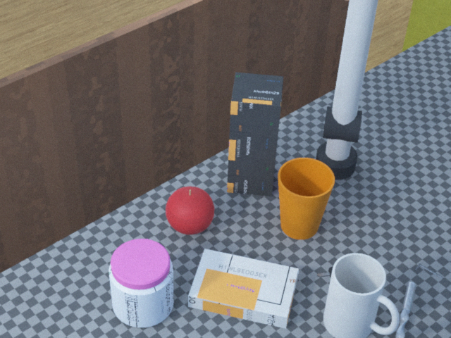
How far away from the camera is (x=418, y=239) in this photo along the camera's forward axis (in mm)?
1308

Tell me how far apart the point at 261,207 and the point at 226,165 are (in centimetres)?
11.1

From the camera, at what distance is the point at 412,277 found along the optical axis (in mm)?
1253

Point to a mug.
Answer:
(354, 307)

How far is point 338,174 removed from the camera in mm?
1382

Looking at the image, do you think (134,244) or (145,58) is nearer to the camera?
(134,244)

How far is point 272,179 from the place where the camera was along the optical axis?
1.336m

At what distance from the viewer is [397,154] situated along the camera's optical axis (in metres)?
1.447

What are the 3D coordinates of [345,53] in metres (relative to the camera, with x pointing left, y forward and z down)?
(-0.180, 1.238, -0.173)

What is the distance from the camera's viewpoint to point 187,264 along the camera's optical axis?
4.127ft

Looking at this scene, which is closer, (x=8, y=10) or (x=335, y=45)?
(x=335, y=45)

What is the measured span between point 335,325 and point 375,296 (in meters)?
0.086

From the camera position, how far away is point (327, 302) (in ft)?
3.802

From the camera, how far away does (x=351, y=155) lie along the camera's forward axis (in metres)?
1.391

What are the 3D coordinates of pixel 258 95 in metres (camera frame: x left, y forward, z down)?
(-0.050, 1.243, -0.110)

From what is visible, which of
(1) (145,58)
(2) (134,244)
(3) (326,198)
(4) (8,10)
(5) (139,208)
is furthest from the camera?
(4) (8,10)

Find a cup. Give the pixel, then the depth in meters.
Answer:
[301,208], 1.237 meters

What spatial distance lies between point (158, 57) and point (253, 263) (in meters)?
0.538

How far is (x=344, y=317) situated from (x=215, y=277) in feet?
0.643
